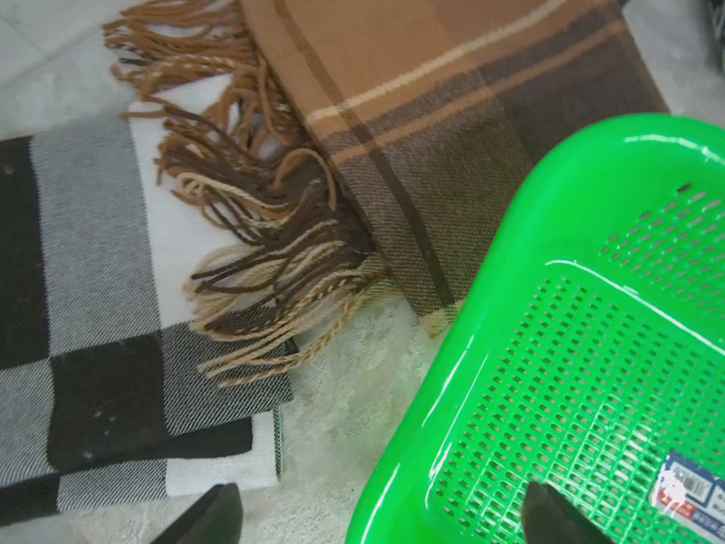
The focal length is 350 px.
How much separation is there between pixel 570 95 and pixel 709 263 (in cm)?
13.8

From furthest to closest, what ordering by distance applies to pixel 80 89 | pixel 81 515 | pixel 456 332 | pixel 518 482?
pixel 80 89 → pixel 81 515 → pixel 518 482 → pixel 456 332

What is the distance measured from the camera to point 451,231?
0.754ft

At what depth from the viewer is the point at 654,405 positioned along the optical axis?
21.1 centimetres

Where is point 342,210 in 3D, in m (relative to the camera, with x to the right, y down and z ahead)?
(-0.013, -0.038, 0.241)

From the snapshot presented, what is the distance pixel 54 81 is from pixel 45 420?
231 mm

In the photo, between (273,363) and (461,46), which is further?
(461,46)

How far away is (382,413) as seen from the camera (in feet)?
0.75

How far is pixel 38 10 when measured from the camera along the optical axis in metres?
0.29

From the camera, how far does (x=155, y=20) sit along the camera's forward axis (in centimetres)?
28.3

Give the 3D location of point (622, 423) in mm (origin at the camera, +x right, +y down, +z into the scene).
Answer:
(170, 93, 211)

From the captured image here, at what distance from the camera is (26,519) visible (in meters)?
0.24

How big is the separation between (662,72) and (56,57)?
1.488 feet

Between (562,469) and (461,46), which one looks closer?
(562,469)

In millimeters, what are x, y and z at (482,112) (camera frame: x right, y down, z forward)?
(86, -106, 246)

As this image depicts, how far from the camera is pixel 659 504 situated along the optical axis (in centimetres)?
20.1

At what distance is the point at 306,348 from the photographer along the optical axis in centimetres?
23.7

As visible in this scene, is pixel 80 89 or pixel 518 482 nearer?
pixel 518 482

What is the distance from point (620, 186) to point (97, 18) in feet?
1.25

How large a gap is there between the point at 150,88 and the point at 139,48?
0.03 metres

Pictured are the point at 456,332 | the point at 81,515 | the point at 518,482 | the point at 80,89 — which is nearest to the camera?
the point at 456,332

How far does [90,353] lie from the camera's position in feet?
0.77

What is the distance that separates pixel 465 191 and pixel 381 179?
5.8 cm
